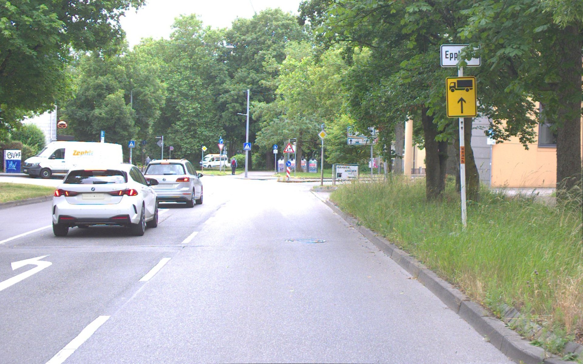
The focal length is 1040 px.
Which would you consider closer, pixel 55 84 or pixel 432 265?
pixel 432 265

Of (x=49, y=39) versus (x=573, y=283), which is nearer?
(x=573, y=283)

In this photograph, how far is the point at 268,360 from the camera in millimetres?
8121

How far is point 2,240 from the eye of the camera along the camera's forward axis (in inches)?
777

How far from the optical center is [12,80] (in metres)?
39.8

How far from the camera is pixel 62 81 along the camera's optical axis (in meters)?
41.6

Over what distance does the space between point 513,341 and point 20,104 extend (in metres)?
35.2

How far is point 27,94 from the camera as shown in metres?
43.3

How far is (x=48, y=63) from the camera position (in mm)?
37567

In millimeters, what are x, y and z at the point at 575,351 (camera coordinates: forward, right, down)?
(7558, 2081, 1252)

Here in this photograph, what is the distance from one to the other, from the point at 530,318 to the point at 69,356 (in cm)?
366

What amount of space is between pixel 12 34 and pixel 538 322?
31199 mm

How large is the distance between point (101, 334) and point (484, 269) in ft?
13.1

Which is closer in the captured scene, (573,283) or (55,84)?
(573,283)

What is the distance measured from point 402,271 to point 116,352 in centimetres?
695

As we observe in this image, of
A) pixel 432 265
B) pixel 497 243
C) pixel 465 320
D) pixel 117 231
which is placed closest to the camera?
pixel 465 320

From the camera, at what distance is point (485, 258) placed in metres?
11.0

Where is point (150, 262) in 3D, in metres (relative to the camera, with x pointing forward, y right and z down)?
(15.84, -2.12, 1.27)

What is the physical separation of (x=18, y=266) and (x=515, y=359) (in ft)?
29.8

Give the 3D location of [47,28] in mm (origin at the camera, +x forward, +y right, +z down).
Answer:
(36102, -8398, -5188)

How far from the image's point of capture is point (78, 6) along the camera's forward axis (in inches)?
1553

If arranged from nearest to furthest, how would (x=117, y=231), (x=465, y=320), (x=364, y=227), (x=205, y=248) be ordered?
(x=465, y=320) < (x=205, y=248) < (x=117, y=231) < (x=364, y=227)

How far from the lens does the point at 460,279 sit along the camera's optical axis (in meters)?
11.8
